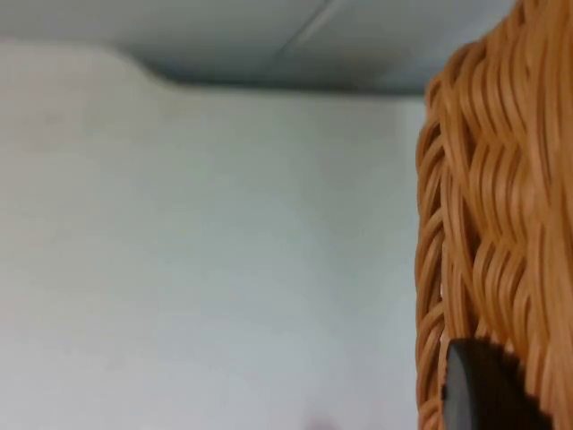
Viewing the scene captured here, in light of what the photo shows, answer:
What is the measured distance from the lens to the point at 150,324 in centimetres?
38.7

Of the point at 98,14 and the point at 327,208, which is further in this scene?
the point at 327,208

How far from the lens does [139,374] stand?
0.378 m

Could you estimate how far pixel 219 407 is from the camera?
1.303 feet

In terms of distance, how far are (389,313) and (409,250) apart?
0.206 feet

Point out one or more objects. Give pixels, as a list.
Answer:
- basket (488, 225)

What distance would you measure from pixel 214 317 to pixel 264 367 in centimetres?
5.5

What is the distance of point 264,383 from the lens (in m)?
0.415

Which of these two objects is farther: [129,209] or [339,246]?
[339,246]

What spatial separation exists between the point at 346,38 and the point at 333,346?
0.246 metres

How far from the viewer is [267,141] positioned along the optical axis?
1.504ft

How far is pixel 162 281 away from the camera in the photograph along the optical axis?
396 millimetres

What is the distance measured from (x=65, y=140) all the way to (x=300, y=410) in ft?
0.863

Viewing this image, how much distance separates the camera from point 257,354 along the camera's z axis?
1.367 ft

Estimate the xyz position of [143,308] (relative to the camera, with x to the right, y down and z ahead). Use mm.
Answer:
(-103, 59, 387)

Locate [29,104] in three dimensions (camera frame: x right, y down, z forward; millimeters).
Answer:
(-180, -83, 383)

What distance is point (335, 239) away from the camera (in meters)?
0.466
